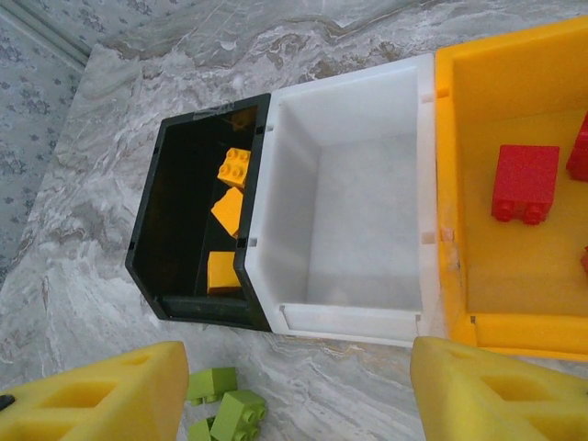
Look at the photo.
What's the camera depth reading for the black bin @ [147, 248]? Report lengths in cm. Answer in a sentence. -> Its depth is about 30.4 cm.
When you look at this picture and think about how far things are from the camera, which would you say is nearer, the surface at [97, 73] or the surface at [158, 299]? Answer in a sentence. -> The surface at [158, 299] is the nearer one.
Is the white bin @ [358, 220] or is the surface at [501, 166] the farther one from the camera? Answer in a sentence. -> The white bin @ [358, 220] is the farther one.
How far is the orange bin @ [514, 266] from where the picture was taken? Report lengths in cm. Answer in a sentence. -> The camera is 23.2 cm from the orange bin @ [514, 266].
the depth at the surface at [120, 159]? Report lengths in cm. Tell me briefly. -> 48.8 cm from the camera.
How far back from the lens is the surface at [232, 95]? Report lengths in cm. Answer in a sentence. -> The surface at [232, 95] sits about 42.3 cm away.
Distance, the black bin @ [147, 248] to the white bin @ [358, 220]? Report lengths in cm. Tell me briefly. -> Around 18.0 cm.
